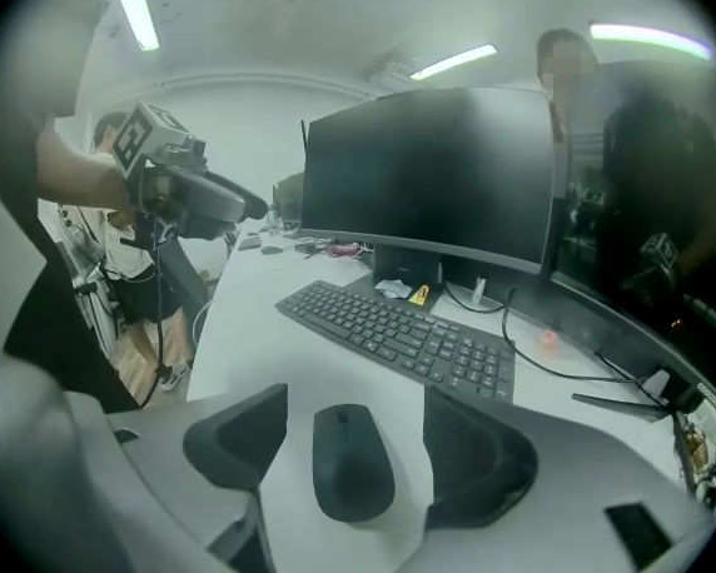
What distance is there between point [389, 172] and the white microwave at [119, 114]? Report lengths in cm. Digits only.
not in the image
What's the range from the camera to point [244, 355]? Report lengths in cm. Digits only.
24.9
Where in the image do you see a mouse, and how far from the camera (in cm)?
[349, 459], 11.1 cm
